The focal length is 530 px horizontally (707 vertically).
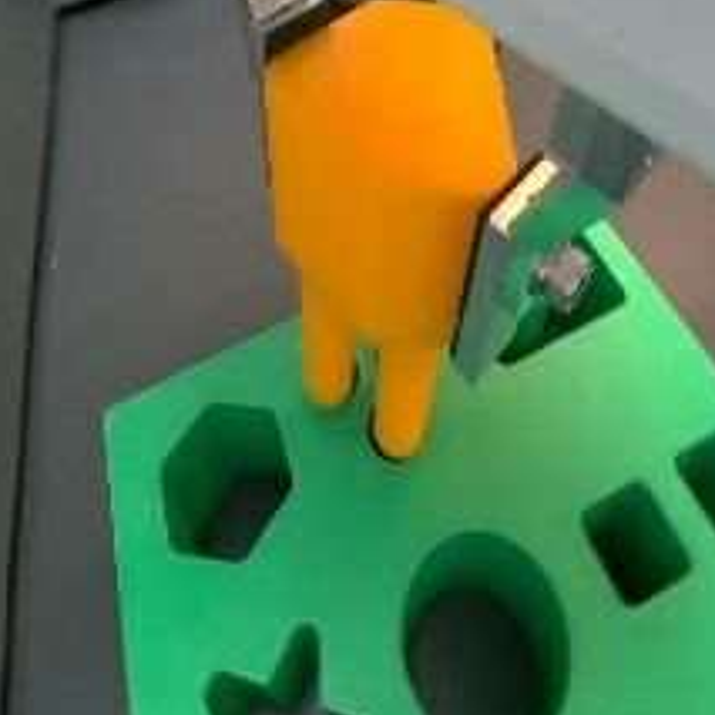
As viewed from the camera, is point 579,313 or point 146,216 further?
point 146,216

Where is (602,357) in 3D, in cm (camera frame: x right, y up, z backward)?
(9.7, 0.0, -20.9)

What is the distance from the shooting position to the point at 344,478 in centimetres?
19.6

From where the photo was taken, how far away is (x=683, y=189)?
1.022 ft

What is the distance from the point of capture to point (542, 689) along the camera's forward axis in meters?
0.198

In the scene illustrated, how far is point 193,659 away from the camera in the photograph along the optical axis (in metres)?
0.173

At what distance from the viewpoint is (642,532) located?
0.636ft

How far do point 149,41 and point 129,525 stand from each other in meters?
0.360

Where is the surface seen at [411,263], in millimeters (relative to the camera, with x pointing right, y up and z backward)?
(13, 17, -124)

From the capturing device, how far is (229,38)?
42.8 centimetres

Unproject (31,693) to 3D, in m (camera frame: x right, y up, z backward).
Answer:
(-0.139, -0.107, -0.219)

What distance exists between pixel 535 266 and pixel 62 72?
0.462m

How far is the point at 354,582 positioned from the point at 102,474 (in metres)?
0.153

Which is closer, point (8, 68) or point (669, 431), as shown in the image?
point (669, 431)

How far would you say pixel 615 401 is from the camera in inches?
7.89

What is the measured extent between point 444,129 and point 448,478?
0.335ft

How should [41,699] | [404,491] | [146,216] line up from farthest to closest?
1. [146,216]
2. [41,699]
3. [404,491]

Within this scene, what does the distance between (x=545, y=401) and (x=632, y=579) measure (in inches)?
2.52

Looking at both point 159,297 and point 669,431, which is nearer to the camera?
point 669,431

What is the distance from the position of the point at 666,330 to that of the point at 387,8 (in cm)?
14.7

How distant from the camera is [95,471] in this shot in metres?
0.264

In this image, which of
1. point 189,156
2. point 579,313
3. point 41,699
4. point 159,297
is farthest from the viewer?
point 189,156

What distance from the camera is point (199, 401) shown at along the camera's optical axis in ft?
0.711
